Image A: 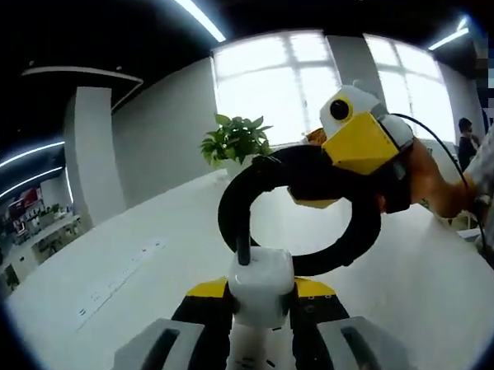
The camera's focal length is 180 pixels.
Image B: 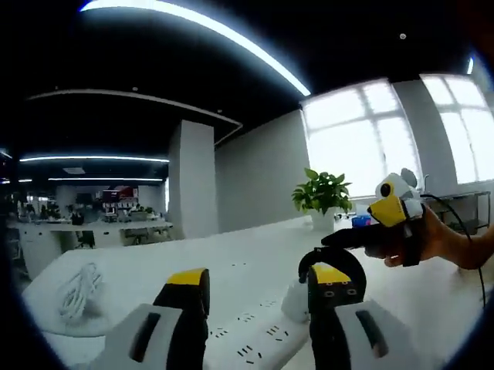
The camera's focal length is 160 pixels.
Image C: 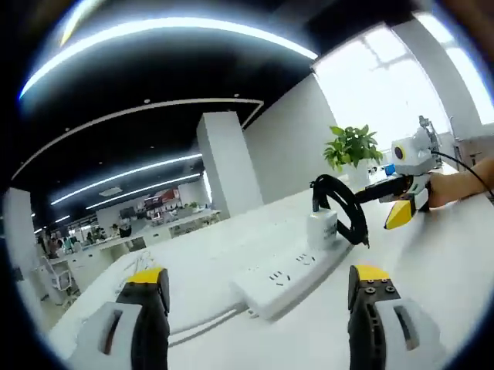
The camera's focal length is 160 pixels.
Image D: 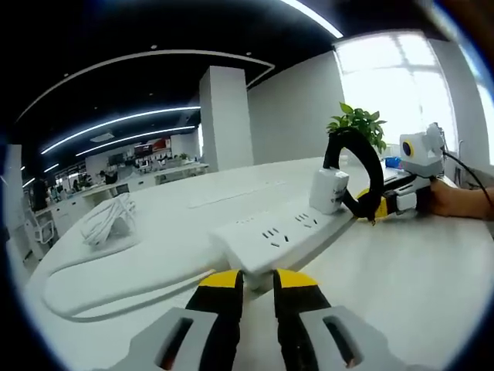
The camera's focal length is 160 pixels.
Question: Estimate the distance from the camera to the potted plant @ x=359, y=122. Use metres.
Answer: 0.69 m

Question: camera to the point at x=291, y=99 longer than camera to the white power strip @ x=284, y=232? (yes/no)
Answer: Yes

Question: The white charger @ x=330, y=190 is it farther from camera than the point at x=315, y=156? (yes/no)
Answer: No

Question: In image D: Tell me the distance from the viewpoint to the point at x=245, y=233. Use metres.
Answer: 0.14 m

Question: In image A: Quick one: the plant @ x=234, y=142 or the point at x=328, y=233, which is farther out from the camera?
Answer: The plant @ x=234, y=142

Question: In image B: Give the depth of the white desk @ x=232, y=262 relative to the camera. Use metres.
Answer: 0.47 m

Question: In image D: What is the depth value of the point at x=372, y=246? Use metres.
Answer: 0.14 m

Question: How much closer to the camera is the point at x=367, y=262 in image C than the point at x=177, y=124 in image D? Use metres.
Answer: 4.61 m

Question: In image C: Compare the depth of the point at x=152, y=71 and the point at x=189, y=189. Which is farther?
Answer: The point at x=189, y=189

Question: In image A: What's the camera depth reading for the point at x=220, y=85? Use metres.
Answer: 2.21 m

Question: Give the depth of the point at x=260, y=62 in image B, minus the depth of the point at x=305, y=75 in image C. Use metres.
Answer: -0.65 m

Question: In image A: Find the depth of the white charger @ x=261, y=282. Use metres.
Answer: 0.08 m

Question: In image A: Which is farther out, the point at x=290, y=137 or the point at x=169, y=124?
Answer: The point at x=169, y=124

